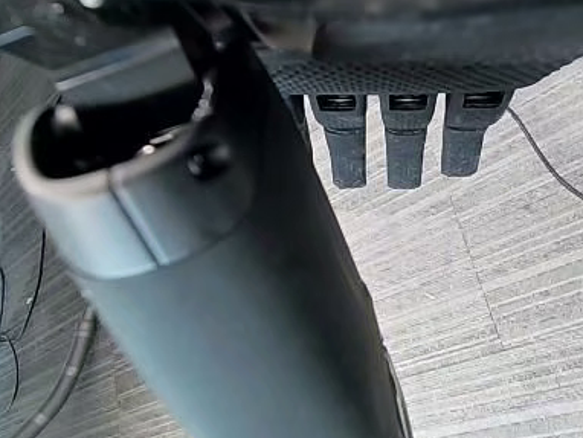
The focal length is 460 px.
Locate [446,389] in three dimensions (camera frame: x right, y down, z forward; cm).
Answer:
(23.0, 25.7, 65.8)

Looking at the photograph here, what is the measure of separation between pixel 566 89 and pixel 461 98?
0.582 m

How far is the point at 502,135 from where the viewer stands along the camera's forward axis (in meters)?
0.636

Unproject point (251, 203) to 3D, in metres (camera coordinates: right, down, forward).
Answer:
(-0.005, -0.002, 0.059)

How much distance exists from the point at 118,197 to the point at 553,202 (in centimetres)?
64.4

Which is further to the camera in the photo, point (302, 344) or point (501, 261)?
point (501, 261)

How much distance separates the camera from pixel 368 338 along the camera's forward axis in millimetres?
79

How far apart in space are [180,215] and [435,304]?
68.6 centimetres

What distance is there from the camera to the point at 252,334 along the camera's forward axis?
63mm

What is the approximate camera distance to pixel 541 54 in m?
0.060

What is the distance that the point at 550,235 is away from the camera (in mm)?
576

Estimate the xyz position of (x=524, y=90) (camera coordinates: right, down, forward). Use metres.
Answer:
(0.333, -0.186, 0.620)

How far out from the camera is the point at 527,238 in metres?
0.598

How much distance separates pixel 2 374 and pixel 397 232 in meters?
1.493

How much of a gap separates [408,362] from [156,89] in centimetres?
72.2

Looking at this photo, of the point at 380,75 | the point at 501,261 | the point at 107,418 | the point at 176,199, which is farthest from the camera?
the point at 107,418

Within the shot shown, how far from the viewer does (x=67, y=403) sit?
1417 mm

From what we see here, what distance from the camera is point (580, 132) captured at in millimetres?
561

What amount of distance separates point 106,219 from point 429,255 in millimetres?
693

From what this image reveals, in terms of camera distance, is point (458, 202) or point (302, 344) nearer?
point (302, 344)

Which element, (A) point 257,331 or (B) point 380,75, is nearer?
(A) point 257,331

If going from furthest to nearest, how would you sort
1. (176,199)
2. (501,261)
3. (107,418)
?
(107,418) > (501,261) > (176,199)

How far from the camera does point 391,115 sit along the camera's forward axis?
0.137m
